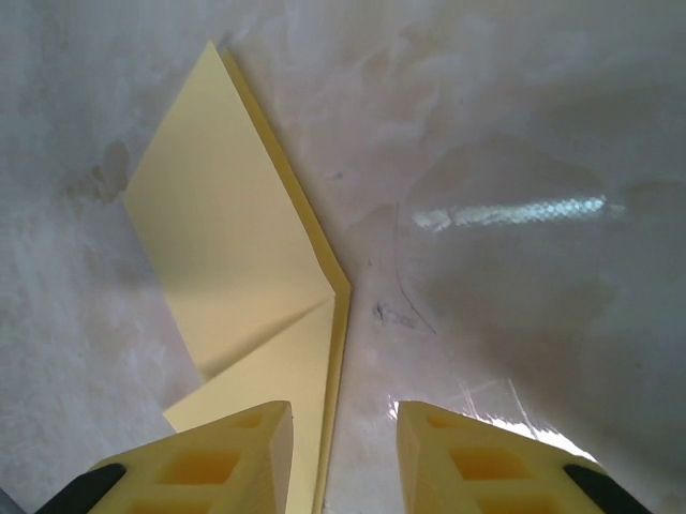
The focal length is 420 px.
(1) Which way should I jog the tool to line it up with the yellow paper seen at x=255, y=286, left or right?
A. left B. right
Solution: A
